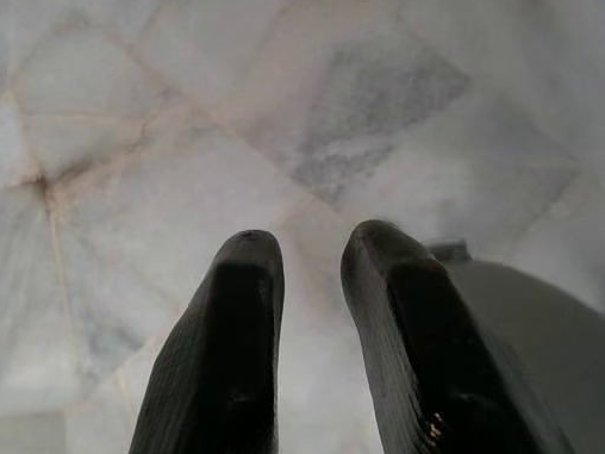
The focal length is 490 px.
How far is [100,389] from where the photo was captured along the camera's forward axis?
0.668 m

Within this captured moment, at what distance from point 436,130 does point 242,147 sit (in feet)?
0.847

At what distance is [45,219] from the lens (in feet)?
2.164

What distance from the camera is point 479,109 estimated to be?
63.9 centimetres

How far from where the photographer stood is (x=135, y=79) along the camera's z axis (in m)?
0.651

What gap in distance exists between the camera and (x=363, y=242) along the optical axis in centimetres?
8.8

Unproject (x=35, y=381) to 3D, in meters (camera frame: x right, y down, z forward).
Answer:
(-0.379, 0.220, 0.669)

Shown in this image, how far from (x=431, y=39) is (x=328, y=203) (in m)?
0.256

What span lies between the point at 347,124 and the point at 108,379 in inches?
18.94

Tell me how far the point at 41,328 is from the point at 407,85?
0.607m

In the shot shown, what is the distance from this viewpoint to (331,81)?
25.33 inches

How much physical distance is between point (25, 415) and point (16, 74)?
0.484 metres

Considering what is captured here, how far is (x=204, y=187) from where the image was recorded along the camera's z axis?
2.135ft

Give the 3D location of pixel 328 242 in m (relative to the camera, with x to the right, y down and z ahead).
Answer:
(0.034, 0.021, 0.647)

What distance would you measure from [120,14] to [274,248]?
2.242ft

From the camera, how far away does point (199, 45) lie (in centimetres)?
64.8

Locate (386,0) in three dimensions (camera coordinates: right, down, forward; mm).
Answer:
(113, -302, 641)

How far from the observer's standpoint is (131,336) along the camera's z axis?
66.3 centimetres
